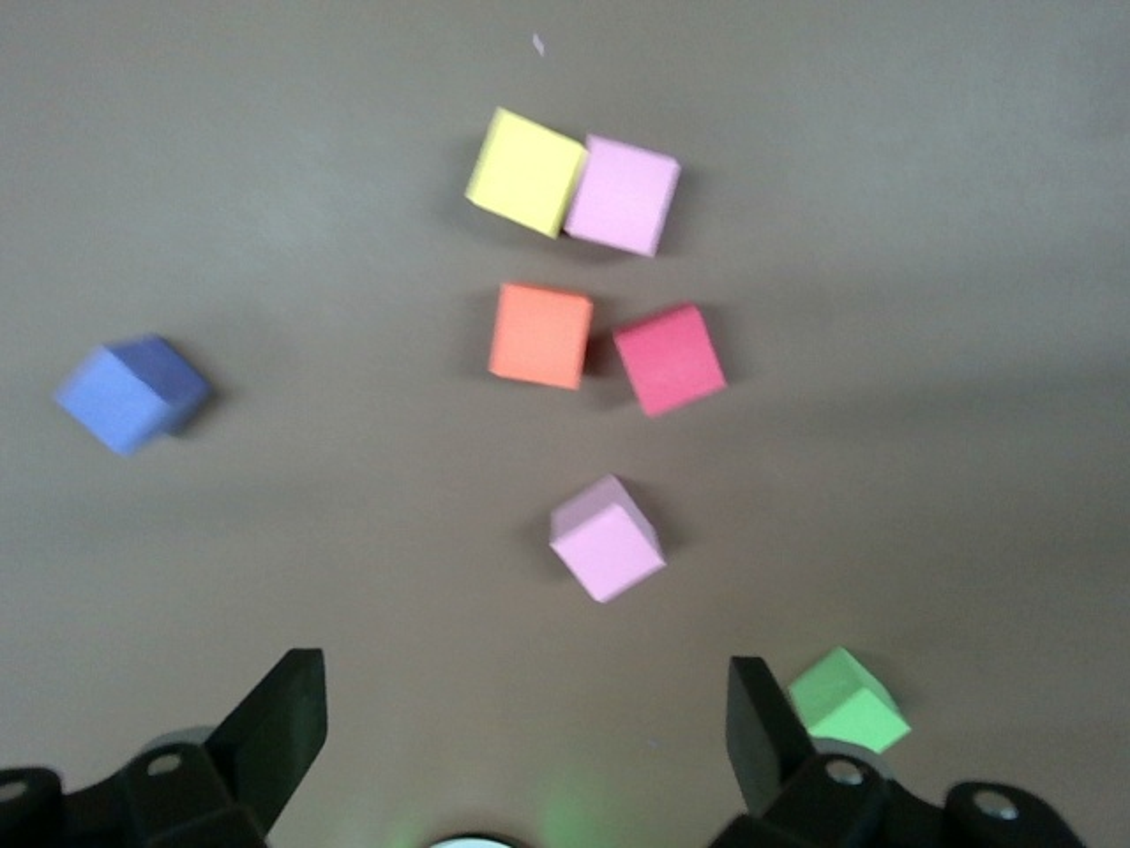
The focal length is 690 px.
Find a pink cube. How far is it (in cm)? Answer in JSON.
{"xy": [664, 348], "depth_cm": 47.2}
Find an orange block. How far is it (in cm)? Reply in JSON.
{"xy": [539, 322], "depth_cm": 47.0}
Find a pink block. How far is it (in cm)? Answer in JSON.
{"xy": [602, 534], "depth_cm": 50.6}
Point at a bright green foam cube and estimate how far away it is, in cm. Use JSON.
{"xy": [841, 702], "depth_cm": 54.6}
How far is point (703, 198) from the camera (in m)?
0.504
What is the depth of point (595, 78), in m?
0.483
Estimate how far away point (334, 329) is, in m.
0.534
